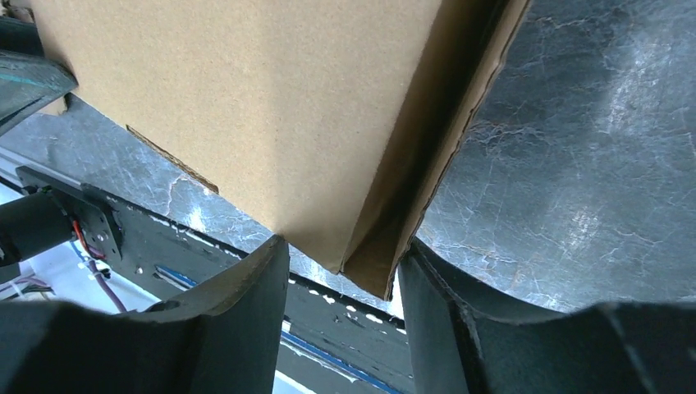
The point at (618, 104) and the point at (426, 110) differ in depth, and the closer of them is the point at (426, 110).
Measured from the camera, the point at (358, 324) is 23.4 centimetres away.
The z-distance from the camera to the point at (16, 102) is 16.5 centimetres.
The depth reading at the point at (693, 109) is 10.7 centimetres.
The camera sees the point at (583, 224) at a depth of 13.7 centimetres.
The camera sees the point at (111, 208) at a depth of 35.8 centimetres.
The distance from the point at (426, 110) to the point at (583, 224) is 8.9 centimetres.
